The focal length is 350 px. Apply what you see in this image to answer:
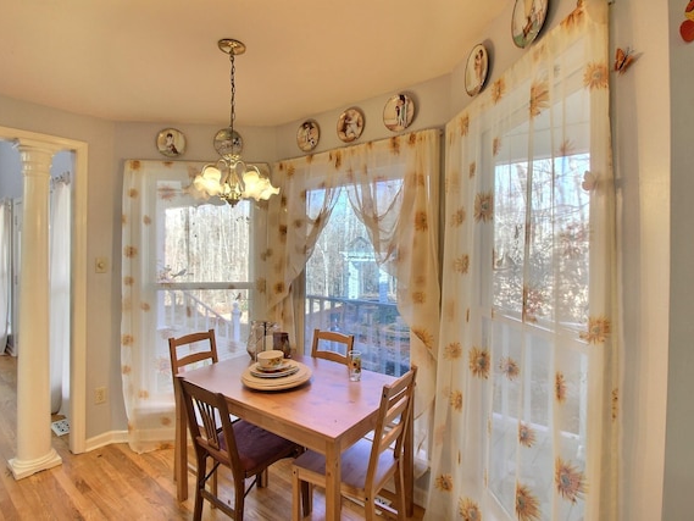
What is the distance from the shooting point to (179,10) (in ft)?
4.57

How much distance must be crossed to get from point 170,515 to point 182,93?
2.41 meters

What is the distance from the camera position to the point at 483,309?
5.06 ft

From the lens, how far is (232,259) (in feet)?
9.10

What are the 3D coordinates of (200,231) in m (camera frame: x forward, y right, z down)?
(2.71, -1.13, -0.22)

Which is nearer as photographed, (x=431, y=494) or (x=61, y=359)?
(x=431, y=494)

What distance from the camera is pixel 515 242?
1333mm

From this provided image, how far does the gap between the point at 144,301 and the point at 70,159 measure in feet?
4.05

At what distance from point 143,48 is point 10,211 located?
4.44 m

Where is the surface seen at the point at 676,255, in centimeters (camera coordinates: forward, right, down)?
(76, 70, -1)

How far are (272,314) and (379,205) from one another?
124cm

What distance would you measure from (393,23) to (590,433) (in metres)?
1.61

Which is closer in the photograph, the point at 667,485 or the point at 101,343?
the point at 667,485

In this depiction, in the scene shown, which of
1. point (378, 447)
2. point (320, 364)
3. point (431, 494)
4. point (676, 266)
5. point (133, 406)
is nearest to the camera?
point (676, 266)

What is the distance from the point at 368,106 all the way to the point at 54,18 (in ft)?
5.14

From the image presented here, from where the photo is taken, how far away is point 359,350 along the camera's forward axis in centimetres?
241

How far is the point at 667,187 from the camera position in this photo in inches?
30.2

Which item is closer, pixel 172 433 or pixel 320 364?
pixel 320 364

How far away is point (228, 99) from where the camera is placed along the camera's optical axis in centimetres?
226

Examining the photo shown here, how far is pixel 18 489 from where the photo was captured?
2.06m

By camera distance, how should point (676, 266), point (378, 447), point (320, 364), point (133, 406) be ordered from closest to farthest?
point (676, 266), point (378, 447), point (320, 364), point (133, 406)

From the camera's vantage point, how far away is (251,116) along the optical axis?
2565 mm

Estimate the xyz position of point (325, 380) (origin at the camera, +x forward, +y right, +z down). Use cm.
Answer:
(188, -12, 64)
